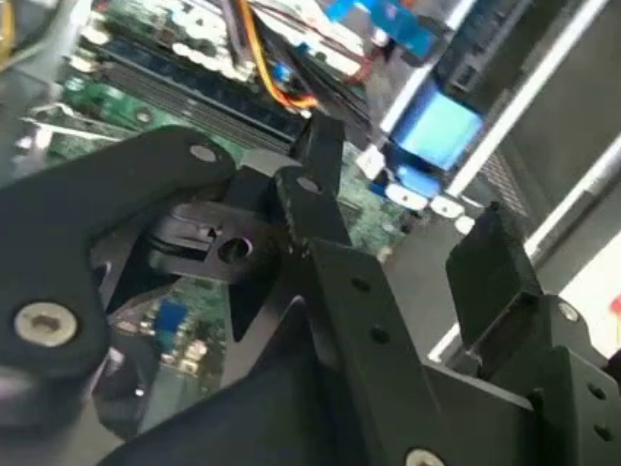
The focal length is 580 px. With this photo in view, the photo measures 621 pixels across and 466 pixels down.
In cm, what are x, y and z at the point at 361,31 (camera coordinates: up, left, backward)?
(10.4, -2.7, -29.7)

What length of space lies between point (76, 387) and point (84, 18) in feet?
1.09

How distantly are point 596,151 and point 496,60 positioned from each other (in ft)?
0.26

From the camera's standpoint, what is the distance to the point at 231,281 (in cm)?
10.9

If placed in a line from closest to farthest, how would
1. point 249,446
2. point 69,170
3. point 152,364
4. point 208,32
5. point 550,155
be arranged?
point 249,446
point 69,170
point 550,155
point 208,32
point 152,364

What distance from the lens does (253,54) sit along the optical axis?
298 millimetres

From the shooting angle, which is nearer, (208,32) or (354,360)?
(354,360)

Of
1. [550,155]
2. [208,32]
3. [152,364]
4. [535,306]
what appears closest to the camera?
[535,306]

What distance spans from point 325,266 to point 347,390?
0.02 m

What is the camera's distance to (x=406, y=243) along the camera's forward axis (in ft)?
1.35

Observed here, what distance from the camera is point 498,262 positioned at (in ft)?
0.43

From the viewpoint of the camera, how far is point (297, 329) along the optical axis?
8.8 cm

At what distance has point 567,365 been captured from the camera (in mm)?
91

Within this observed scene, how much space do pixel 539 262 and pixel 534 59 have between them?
0.280ft

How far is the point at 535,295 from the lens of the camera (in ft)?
0.39

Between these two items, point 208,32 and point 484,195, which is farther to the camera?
point 208,32

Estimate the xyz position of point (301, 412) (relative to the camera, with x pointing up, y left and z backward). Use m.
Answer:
(-0.022, 0.001, -0.071)

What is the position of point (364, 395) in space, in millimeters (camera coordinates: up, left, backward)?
(-19, -6, -68)

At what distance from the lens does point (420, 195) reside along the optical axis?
0.782 ft

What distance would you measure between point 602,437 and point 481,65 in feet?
0.53

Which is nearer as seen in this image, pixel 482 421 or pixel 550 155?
pixel 482 421

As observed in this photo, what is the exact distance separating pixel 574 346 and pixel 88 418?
0.09 metres

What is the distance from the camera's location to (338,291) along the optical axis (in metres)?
0.08
